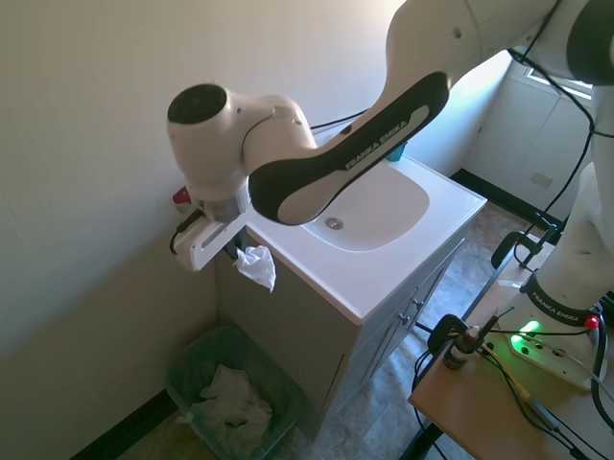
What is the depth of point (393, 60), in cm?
40.0
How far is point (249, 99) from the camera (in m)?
0.46
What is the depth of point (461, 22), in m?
0.38
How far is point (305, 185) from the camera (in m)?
0.41
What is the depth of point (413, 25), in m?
0.39
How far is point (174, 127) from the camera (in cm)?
42.8
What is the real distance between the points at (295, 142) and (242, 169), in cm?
10.0
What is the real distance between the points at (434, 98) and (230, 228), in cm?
35.6
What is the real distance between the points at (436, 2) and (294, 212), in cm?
26.4
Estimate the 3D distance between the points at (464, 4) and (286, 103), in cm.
22.1
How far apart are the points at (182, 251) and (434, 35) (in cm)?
42.2
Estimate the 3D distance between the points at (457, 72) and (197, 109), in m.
0.29
